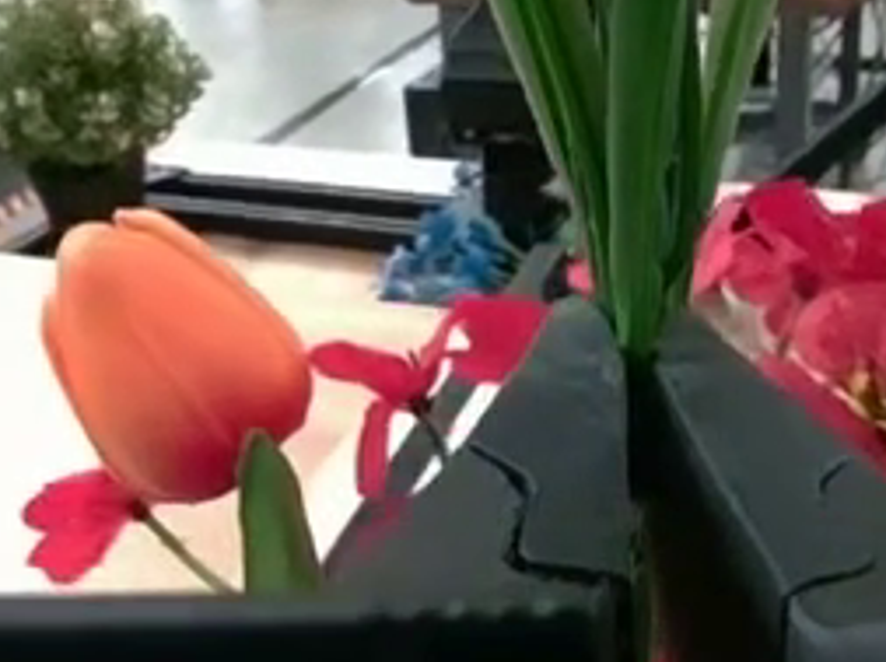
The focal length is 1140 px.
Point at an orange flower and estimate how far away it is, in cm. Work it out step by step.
Location: (180, 359)
Opposite edges: (56, 254), (244, 442)
Apparent size = √((244 - 56)² + (442 - 254)²) = 266 px
Actual size ≈ 3.8 cm
Distance from the camera = focal length · actual size / apparent size = 1140 · 3.8 / 266 = 16.3 cm
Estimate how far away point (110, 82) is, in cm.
78.7
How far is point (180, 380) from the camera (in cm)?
15.3
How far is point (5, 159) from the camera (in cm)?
79.5
